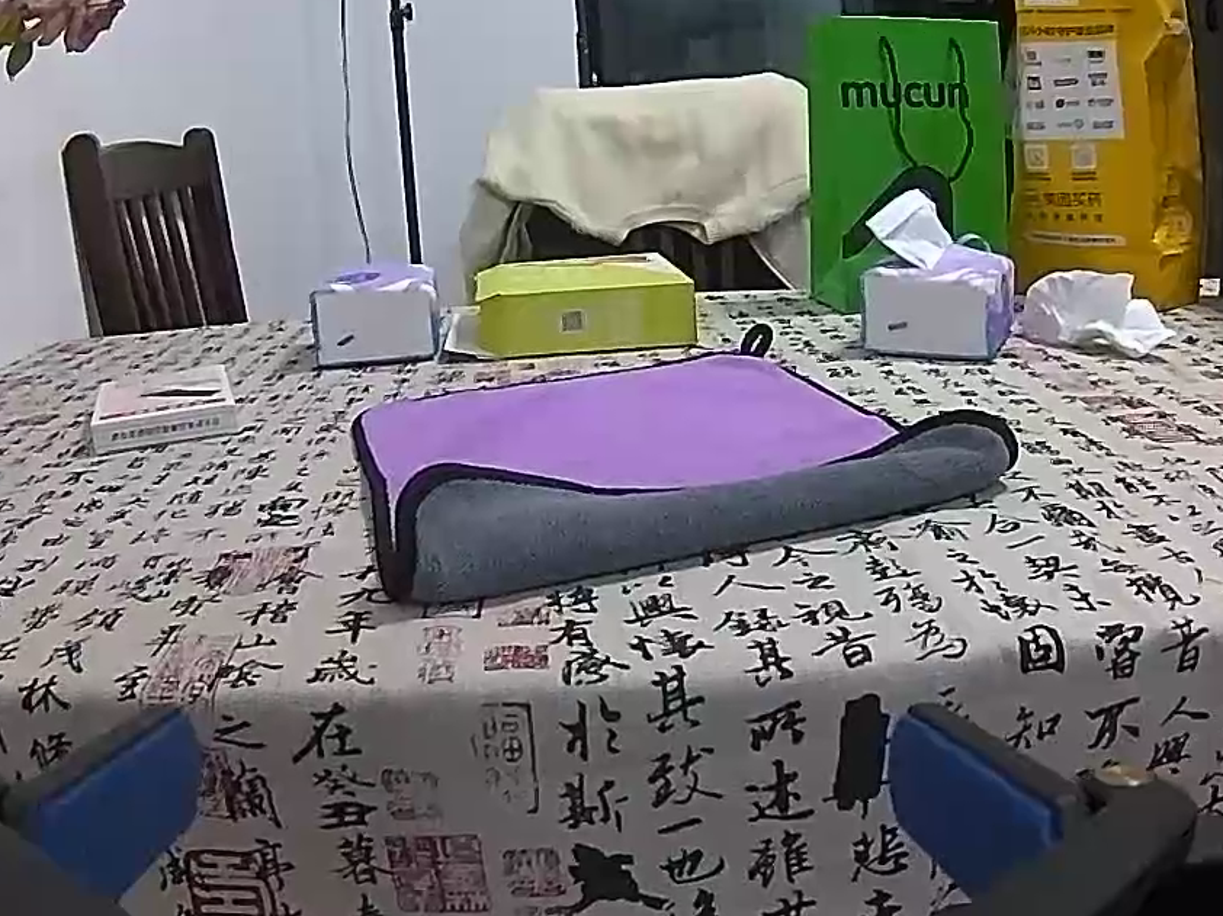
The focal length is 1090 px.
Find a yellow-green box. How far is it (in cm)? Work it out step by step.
Location: (541, 308)
Edge pixels: (478, 312), (695, 298)
Apparent size = sqrt((695 - 478)**2 + (312 - 298)**2) = 217 px
True size ~ 17.3 cm
Depth = focal length * true size / apparent size = 1090 * 17.3 / 217 = 86.9 cm
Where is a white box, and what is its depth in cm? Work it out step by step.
Location: (379, 314)
Edge pixels: (313, 318), (439, 309)
Apparent size = sqrt((439 - 313)**2 + (318 - 309)**2) = 126 px
True size ~ 10.3 cm
Depth = focal length * true size / apparent size = 1090 * 10.3 / 126 = 89.1 cm
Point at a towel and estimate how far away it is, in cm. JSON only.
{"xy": [702, 157], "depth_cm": 178.3}
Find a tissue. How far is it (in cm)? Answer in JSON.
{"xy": [1074, 308], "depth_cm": 78.0}
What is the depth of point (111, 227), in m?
1.237
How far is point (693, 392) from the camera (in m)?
0.693
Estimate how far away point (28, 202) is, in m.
1.101
